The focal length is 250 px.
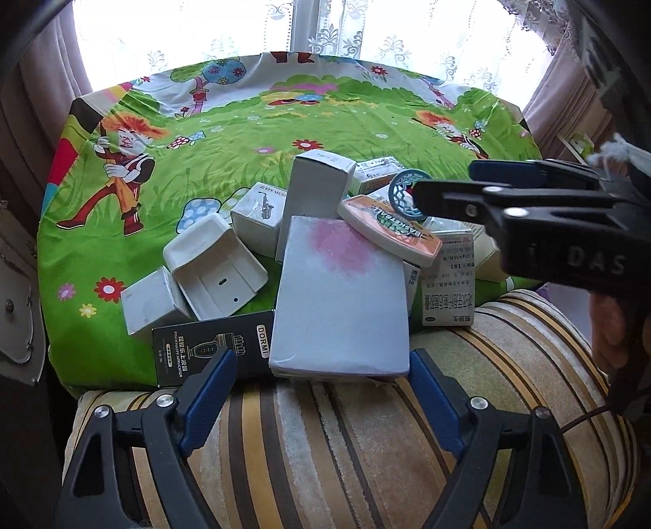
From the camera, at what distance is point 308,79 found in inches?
17.20

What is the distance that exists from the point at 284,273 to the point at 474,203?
3.72 inches

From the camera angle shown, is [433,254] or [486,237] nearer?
[433,254]

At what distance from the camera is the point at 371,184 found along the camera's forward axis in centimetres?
24.5

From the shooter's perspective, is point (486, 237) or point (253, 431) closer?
point (253, 431)

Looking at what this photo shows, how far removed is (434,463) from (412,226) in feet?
0.451

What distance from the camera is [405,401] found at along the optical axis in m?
0.117

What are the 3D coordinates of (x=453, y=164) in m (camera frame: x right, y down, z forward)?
(0.212, -0.187, 0.330)

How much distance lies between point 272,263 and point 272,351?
114mm

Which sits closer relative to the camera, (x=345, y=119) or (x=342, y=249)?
(x=342, y=249)

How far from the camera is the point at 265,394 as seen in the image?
131mm

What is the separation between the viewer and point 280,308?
117 millimetres

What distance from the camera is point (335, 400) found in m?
0.123

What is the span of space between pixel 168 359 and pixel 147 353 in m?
0.055

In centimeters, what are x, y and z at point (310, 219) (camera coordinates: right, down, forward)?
(-0.7, -3.7, 14.5)

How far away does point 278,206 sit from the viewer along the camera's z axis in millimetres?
185

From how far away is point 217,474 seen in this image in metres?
0.085
